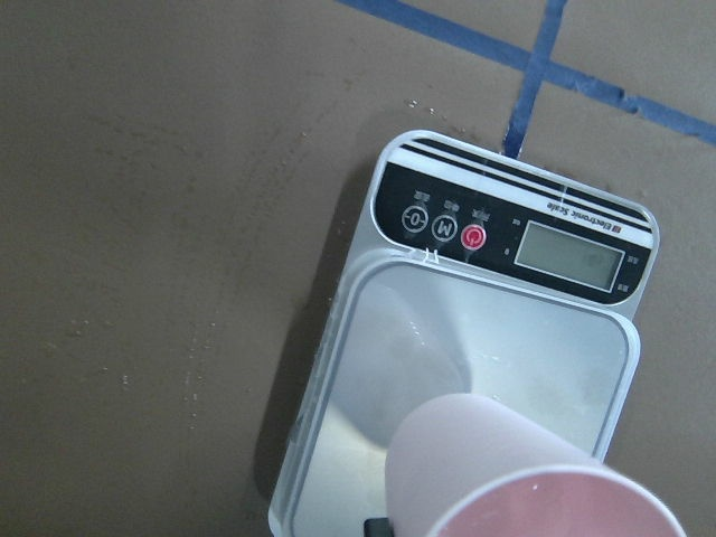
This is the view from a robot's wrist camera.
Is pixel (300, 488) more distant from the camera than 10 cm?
yes

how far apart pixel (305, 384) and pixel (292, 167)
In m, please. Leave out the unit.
0.105

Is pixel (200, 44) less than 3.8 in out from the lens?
no

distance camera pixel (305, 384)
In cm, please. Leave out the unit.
25.6

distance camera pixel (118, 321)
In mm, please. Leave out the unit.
235

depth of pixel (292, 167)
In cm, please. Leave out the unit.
23.8

